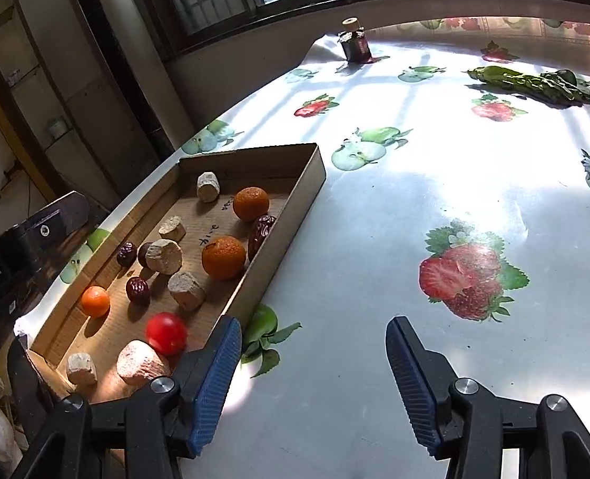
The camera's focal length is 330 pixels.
the fruit-print table at (422, 201) distance to camera:
25.0 centimetres
range to the spot at pixel (318, 437):
15.0 centimetres
depth of the spot at pixel (582, 196):
18.9 centimetres
range to the spot at pixel (530, 258):
17.6 centimetres
the spot at pixel (495, 3) compared to the spot at pixel (61, 120), nearer:
The spot at pixel (495, 3)
viewer distance to the spot at pixel (82, 162):
166.6 centimetres
the spot at pixel (197, 39) z distance from camera:
174.9 centimetres
